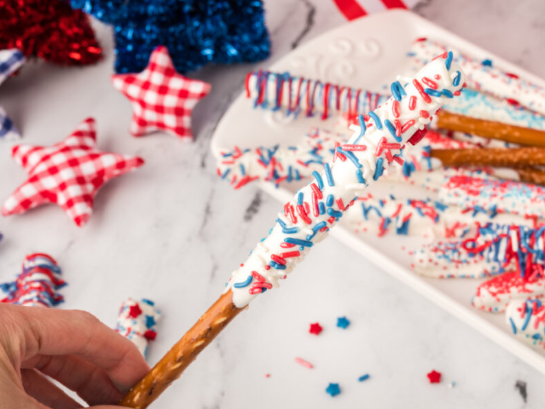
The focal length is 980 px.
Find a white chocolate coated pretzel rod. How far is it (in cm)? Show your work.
Position in the image: (314, 213)
Endpoints: (132, 407), (452, 64)
Size in pixels = √((452 − 132)² + (407 − 64)²) = 469 px
Real size ≈ 16.5 cm
Distance from the camera = focal length × real size ÷ size in pixels = 980 × 16.5 ÷ 469 = 34.5 cm
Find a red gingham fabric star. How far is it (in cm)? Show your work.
Position in the image: (66, 174)
Endpoints: (2, 206), (138, 157)
Size in pixels = √((138 − 2)² + (206 − 157)²) = 145 px
Real size ≈ 7.4 cm
Distance from the camera = focal length × real size ÷ size in pixels = 980 × 7.4 ÷ 145 = 50.0 cm
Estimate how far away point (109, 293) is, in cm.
48.5
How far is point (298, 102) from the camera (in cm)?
52.6
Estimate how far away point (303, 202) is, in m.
0.348
